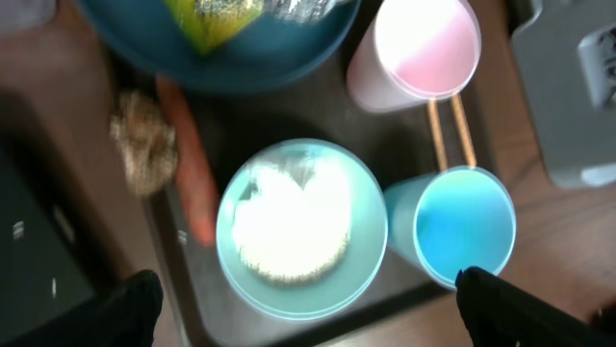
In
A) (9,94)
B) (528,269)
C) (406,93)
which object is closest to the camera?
(406,93)

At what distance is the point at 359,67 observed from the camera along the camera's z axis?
0.763 feet

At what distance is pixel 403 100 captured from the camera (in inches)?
8.37

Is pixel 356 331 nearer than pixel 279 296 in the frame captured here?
No

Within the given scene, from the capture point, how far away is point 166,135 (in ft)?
0.670

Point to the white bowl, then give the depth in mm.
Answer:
(301, 226), 251 mm

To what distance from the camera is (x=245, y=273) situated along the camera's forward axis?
0.227 metres

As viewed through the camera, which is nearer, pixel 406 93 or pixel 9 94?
pixel 406 93

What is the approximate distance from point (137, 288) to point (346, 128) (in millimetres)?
218

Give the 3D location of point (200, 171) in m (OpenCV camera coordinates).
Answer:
(-0.077, -0.002, 0.220)

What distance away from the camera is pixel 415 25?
0.734 feet

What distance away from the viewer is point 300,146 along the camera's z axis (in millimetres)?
217

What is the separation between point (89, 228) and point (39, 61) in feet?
0.414

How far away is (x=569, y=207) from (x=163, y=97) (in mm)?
405

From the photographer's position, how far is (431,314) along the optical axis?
28.5cm

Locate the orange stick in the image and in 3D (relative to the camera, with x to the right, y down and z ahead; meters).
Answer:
[188, 169], at (-0.085, -0.003, 0.217)

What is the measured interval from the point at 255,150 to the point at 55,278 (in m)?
0.167

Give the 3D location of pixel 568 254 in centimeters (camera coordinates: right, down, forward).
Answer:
(27.1, 8.5, 32.5)

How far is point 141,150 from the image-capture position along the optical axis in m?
0.198
